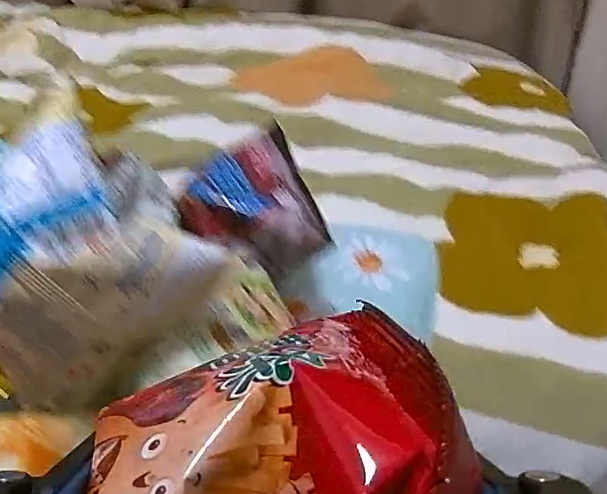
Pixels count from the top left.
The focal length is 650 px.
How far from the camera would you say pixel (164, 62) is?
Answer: 112.0 cm
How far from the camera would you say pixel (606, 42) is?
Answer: 121.5 cm
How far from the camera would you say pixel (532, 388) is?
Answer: 59.7 cm
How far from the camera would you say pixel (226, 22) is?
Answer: 123.2 cm
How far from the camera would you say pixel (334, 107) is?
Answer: 100.3 cm
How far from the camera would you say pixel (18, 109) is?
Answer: 96.7 cm
